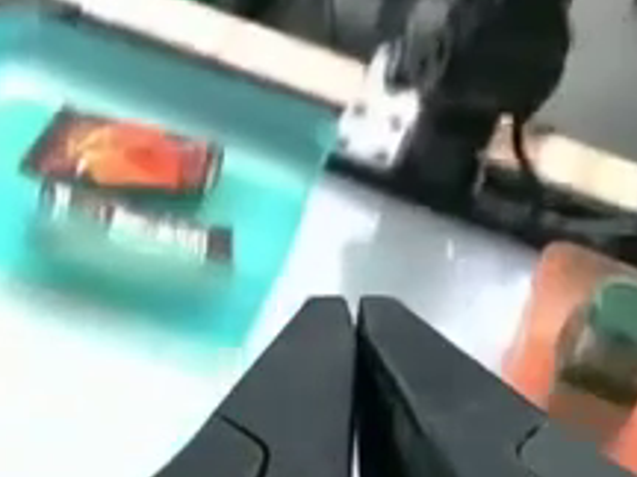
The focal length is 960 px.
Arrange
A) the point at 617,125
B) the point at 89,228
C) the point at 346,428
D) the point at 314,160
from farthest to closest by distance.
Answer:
the point at 617,125
the point at 314,160
the point at 89,228
the point at 346,428

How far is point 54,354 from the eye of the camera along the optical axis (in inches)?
20.23

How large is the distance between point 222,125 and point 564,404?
311 millimetres

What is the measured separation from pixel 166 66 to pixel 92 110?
65 millimetres

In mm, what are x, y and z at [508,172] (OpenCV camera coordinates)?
(143, -51, 732)

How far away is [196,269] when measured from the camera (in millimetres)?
524

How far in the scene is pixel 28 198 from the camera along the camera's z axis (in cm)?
52.0

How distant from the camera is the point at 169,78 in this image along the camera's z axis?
2.222ft

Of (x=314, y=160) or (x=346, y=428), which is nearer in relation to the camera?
(x=346, y=428)

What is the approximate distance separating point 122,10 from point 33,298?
1.198 feet

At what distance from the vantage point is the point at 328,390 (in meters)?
0.080

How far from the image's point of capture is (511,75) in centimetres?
63.7

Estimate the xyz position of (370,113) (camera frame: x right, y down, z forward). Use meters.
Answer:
(0.040, -0.100, 0.755)

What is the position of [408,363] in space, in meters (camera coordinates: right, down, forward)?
(0.008, 0.011, 0.087)

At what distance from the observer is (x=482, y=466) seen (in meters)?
0.068

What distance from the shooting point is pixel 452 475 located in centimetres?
6.9

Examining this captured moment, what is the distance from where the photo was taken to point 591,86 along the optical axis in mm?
2874

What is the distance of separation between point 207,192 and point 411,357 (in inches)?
22.33

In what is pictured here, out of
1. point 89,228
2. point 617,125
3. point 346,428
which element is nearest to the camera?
point 346,428

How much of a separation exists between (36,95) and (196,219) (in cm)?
16.8

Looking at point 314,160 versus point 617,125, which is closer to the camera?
point 314,160

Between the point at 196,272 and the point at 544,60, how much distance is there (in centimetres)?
27.4

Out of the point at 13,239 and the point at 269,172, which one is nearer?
the point at 13,239
